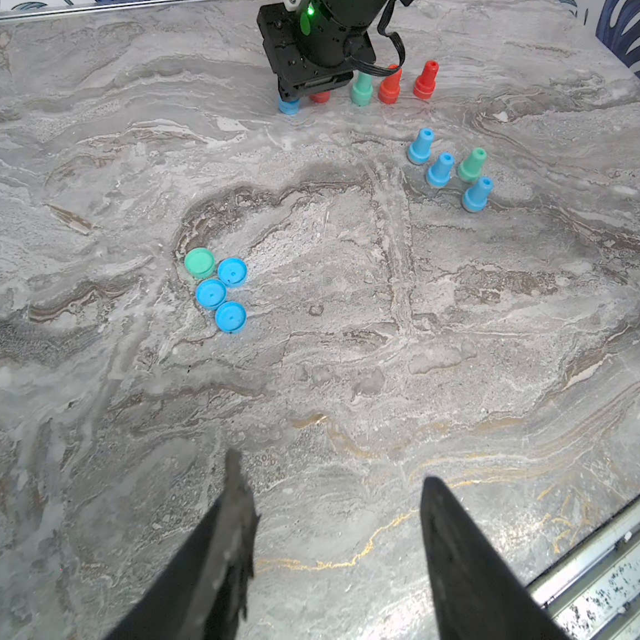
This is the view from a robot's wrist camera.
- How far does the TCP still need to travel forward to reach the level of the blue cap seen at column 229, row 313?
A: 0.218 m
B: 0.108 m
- A
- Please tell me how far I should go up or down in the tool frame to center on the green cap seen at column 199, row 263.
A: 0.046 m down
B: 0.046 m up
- A
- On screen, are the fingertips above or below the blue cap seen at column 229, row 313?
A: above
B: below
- B
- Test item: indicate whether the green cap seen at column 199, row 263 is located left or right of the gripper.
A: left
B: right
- A
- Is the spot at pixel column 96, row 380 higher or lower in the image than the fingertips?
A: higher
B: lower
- A
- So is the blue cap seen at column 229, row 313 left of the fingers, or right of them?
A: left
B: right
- A
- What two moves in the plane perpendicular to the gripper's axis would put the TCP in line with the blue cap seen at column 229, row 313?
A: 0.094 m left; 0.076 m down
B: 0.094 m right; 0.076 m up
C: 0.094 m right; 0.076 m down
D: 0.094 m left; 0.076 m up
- A
